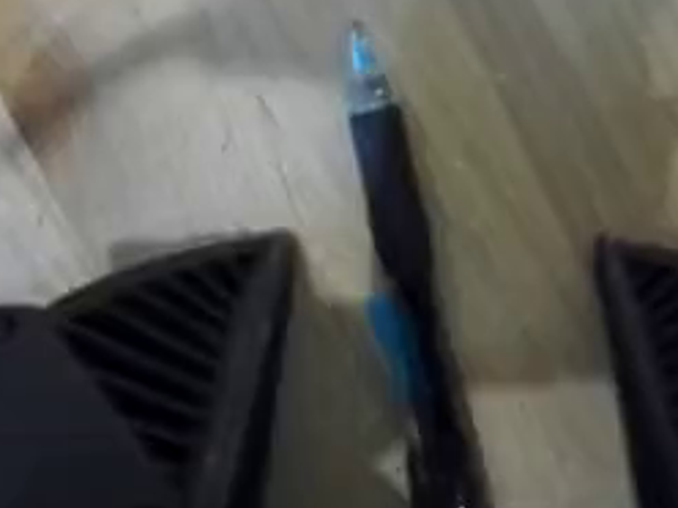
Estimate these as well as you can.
Operator: If I drew a straight line from the dark pen located at [397, 260] to the spot at pixel [468, 457], how long would it be?
Robot: approximately 46 millimeters
Operator: what is distance of the dark pen located at [397, 260] to the camera
Robot: approximately 205 millimeters
Operator: Give me the depth of the spot at pixel [446, 296].
Robot: approximately 211 millimeters
Operator: distance from camera to the spot at pixel [468, 457]?
Robot: approximately 214 millimeters
Operator: Checking: how far is the spot at pixel [548, 424] from my camera right now?
Robot: approximately 215 millimeters
